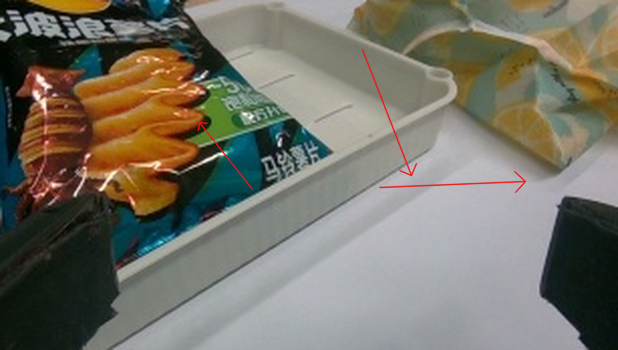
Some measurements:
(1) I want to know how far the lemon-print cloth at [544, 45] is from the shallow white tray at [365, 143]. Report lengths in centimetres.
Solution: 13.3
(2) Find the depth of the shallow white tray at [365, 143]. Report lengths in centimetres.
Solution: 22.1
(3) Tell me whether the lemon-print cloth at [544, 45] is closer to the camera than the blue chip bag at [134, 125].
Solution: nope
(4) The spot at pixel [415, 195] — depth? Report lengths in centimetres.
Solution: 24.7
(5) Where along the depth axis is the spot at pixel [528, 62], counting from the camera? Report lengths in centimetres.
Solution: 26.8
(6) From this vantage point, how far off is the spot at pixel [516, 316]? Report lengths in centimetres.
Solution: 18.9
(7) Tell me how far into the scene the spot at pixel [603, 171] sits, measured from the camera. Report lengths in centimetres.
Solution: 26.5
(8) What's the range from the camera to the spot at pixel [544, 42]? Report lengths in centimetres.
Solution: 26.6
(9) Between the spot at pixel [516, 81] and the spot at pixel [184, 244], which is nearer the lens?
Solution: spot at pixel [184, 244]
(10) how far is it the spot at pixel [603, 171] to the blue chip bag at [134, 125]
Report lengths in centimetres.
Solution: 26.2
